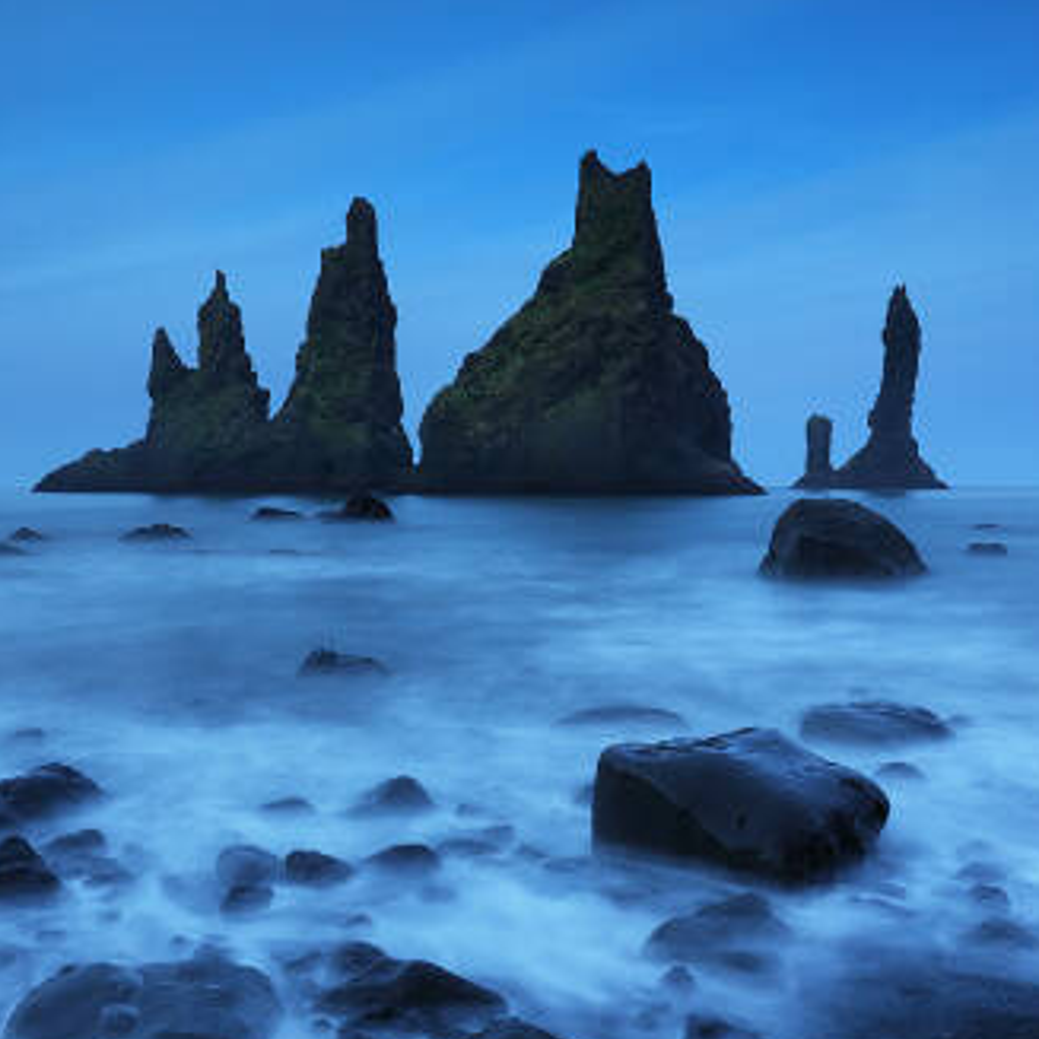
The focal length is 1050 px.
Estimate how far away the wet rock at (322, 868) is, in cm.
468.8
